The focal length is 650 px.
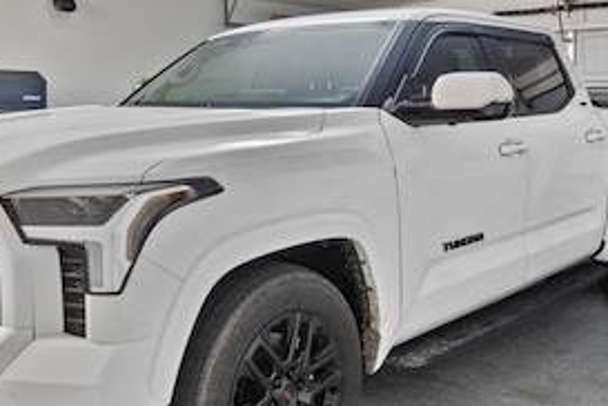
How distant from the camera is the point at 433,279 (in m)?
2.60

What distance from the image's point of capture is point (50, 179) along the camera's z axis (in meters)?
1.59

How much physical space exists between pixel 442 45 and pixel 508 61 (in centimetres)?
59

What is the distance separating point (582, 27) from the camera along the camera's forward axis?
7449 millimetres

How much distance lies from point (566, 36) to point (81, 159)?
7.03 meters

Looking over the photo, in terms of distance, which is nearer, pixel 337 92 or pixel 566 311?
pixel 337 92

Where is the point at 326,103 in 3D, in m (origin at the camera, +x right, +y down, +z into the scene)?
(0.07, -0.38, 2.47)

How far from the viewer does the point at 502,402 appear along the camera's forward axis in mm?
3240

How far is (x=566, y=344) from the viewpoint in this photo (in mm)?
4055

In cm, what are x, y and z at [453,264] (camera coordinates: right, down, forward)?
(56, 23, 271)

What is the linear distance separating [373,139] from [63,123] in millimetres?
1047

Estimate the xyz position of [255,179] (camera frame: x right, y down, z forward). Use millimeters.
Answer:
(-152, -72, 1904)

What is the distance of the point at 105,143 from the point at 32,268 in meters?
0.40

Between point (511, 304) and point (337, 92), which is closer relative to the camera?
point (337, 92)

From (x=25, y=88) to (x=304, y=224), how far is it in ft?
13.9

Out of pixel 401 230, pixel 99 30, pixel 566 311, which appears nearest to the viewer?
pixel 401 230

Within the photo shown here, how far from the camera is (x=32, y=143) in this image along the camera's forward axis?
1701 mm

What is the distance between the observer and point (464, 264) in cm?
277

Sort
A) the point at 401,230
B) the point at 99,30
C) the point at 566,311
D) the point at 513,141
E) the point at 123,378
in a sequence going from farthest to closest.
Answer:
the point at 99,30
the point at 566,311
the point at 513,141
the point at 401,230
the point at 123,378

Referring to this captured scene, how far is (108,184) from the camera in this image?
163cm

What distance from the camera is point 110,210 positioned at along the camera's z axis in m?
1.62

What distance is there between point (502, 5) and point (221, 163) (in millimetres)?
7088

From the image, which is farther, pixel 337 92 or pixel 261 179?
pixel 337 92
